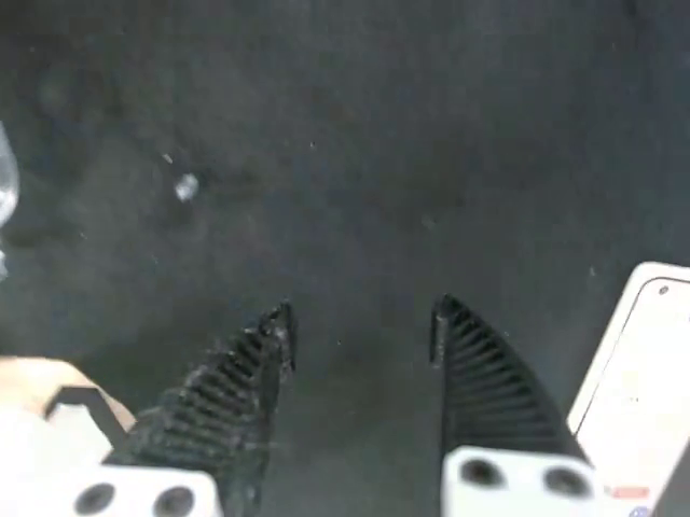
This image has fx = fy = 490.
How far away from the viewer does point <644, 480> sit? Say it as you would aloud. Twenty-five centimetres.
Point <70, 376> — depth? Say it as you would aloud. Nineteen centimetres.
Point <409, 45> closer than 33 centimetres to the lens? Yes.
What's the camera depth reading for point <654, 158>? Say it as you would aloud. Twenty centimetres.
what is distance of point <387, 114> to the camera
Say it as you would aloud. Eighteen centimetres.
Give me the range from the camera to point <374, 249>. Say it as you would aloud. Nineteen centimetres.
